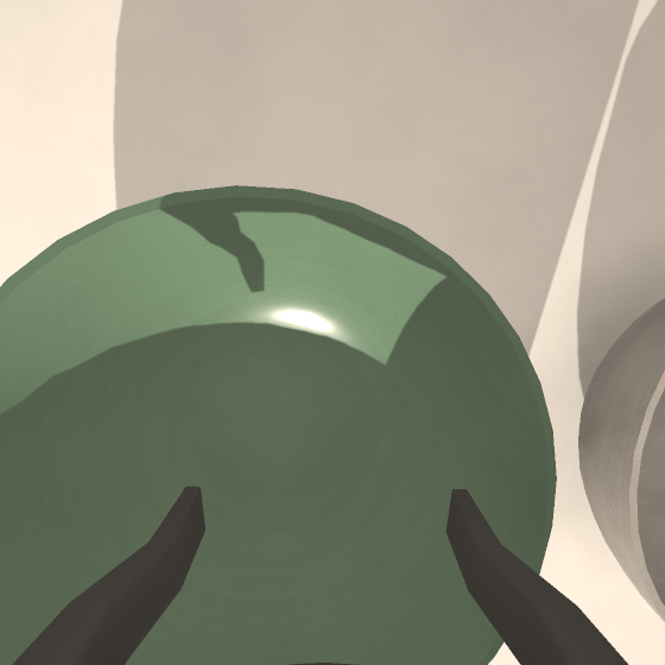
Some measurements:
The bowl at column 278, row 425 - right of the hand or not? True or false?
False
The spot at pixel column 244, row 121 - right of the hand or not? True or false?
False
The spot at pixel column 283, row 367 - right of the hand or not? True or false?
False
